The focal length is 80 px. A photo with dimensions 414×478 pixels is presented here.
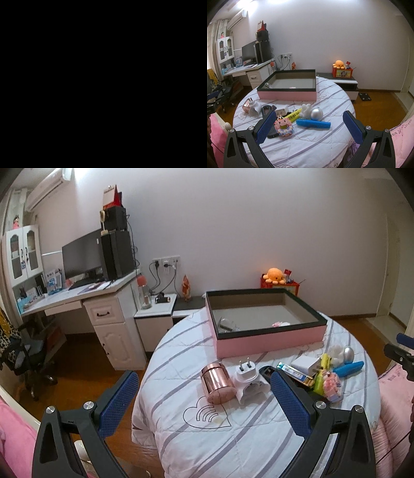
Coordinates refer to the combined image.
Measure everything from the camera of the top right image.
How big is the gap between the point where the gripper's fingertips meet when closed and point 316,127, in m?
0.119

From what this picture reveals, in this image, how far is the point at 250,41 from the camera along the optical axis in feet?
3.966

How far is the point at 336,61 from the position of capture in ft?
3.897

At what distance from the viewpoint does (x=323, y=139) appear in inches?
7.18

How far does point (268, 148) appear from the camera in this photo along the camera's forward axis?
150mm

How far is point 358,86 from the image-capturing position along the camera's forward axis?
150.6cm

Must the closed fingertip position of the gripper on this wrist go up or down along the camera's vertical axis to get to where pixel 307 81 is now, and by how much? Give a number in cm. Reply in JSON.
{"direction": "up", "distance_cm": 7.9}

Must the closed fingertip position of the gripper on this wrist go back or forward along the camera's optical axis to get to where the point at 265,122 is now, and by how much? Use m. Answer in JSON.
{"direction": "back", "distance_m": 0.052}

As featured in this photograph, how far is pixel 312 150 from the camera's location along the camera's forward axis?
0.510 ft

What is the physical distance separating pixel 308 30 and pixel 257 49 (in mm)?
907

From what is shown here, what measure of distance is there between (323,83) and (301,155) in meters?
0.375

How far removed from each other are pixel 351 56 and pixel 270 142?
1.565m

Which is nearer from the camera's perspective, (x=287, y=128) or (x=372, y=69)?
(x=287, y=128)

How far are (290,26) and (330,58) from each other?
93.2 centimetres

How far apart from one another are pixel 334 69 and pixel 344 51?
422 mm

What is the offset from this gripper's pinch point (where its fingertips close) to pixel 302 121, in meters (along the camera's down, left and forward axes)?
(0.058, 0.021, 0.090)

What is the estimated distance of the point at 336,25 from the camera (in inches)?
38.54

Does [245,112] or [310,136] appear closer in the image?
[310,136]

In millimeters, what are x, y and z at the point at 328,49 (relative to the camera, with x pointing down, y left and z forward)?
(-685, -340, 1225)

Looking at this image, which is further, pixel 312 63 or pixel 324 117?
pixel 312 63

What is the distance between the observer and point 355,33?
0.979m

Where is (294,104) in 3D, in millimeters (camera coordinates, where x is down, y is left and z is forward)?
(62, 61, 318)

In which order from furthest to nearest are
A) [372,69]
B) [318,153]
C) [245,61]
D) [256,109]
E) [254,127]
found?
1. [245,61]
2. [372,69]
3. [256,109]
4. [318,153]
5. [254,127]

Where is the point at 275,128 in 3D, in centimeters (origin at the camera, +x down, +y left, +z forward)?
(12.2, 10.3, 20.5)

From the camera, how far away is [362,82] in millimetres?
1450

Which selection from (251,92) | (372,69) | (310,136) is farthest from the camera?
(372,69)

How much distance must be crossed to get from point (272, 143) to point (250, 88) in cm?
232.4
